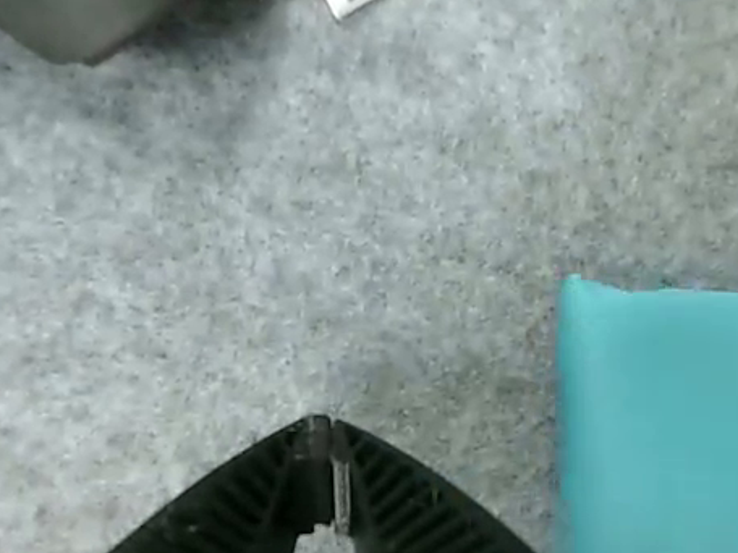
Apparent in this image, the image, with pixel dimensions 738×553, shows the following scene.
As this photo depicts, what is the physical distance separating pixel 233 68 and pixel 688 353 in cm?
10.2

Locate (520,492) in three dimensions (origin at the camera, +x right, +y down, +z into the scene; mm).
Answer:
(29, 42, 142)

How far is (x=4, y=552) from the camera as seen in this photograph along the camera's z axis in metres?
0.13

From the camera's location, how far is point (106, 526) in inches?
5.33

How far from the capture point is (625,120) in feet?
0.48

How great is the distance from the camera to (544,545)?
142 millimetres

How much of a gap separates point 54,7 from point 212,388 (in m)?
0.07

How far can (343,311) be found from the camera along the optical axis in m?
0.14

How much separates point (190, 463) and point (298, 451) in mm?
31

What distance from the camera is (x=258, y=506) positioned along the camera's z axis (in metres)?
0.10

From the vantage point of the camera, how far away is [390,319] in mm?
141

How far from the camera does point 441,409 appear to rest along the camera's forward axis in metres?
0.14

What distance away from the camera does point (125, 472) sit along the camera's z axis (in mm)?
136

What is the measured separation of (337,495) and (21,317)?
0.07 m

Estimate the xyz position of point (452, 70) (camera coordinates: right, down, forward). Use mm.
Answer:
(16, -39, 143)

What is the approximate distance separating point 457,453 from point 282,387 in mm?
36

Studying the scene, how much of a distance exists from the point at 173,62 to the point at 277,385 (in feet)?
0.21

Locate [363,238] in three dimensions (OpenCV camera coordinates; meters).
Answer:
(-0.001, -0.007, 0.141)
